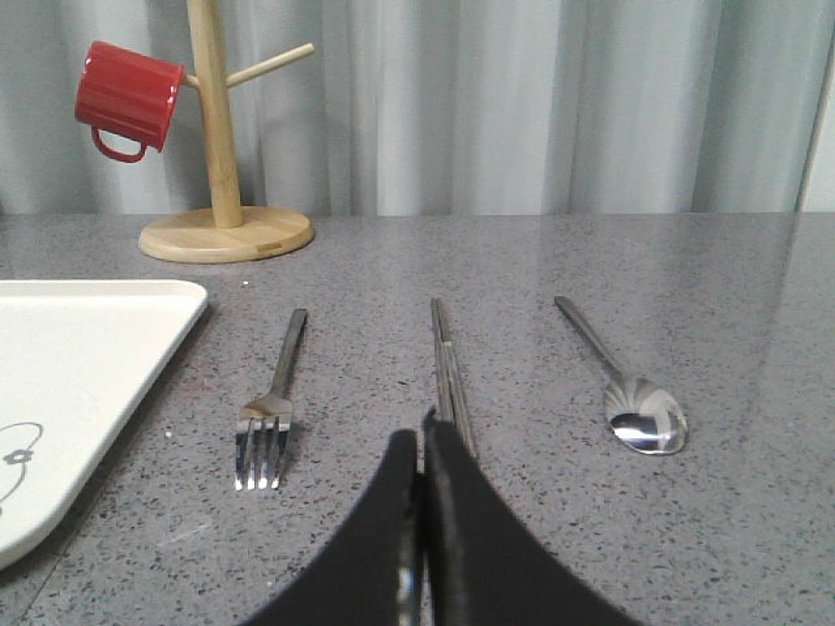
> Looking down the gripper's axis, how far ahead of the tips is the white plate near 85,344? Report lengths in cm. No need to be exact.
25 centimeters
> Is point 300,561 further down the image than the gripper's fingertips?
Yes
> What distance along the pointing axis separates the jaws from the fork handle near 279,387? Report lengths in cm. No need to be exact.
20 centimeters
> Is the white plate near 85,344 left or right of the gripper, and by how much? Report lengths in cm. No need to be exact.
20 centimeters to the left
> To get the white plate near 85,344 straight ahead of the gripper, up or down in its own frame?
Down
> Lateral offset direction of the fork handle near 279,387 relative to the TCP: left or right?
Left
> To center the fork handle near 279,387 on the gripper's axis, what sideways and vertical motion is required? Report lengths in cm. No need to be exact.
7 centimeters to the left; 9 centimeters down
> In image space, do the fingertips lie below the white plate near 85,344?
Yes
